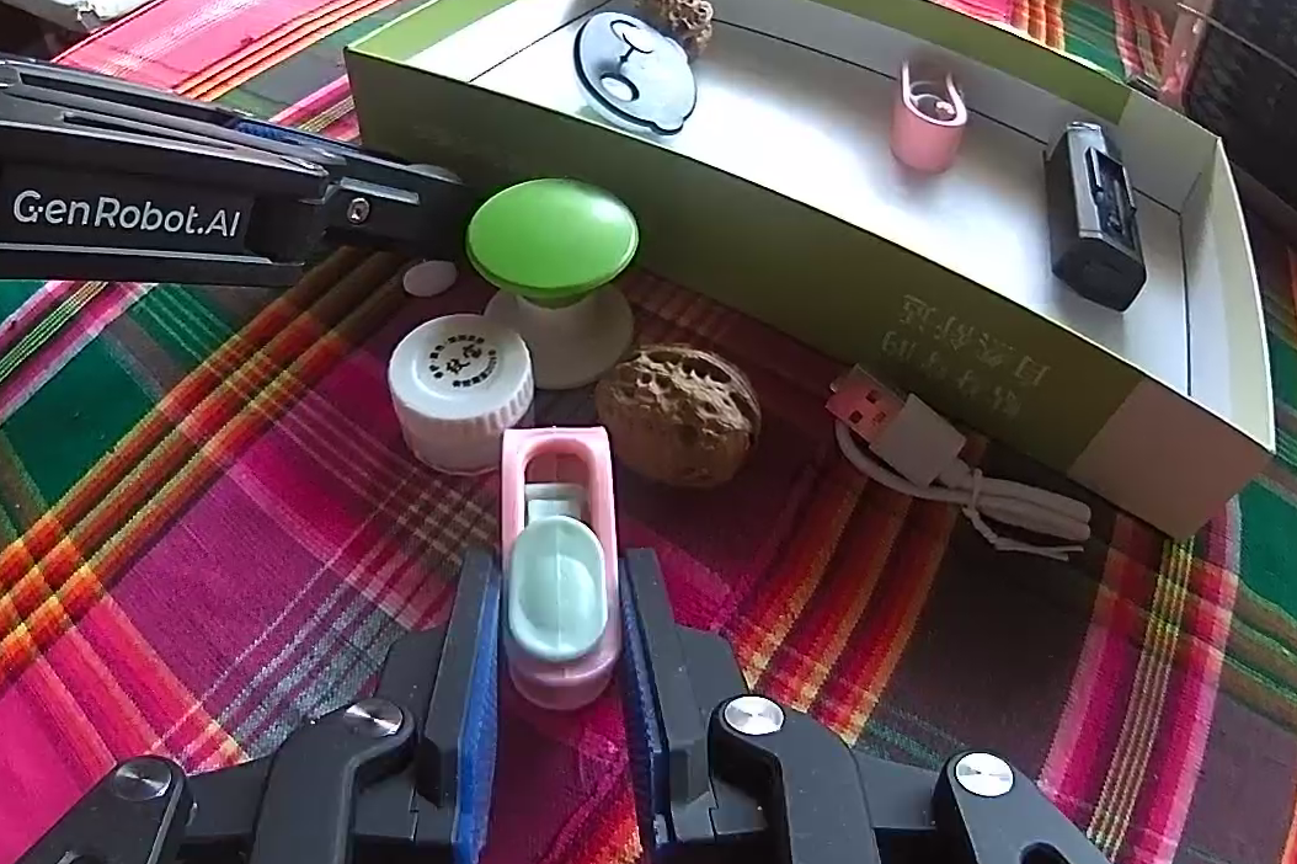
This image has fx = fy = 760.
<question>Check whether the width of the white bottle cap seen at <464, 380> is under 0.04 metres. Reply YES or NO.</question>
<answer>YES</answer>
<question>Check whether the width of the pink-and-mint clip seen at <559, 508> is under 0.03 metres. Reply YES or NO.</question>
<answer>YES</answer>
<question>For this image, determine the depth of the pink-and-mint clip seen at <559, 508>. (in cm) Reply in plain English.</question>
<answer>From the viewpoint of this photo, the pink-and-mint clip seen at <559, 508> is 12.2 centimetres away.</answer>
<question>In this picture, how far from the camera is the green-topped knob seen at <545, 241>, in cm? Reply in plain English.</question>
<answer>The green-topped knob seen at <545, 241> is at a depth of 14.2 centimetres.</answer>
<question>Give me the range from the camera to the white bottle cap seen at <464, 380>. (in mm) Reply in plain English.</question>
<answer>From the lens, the white bottle cap seen at <464, 380> is about 140 millimetres away.</answer>
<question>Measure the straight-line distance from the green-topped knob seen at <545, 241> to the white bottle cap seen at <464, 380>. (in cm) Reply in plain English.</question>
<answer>Between the green-topped knob seen at <545, 241> and the white bottle cap seen at <464, 380>, the distance is 3.0 centimetres.</answer>
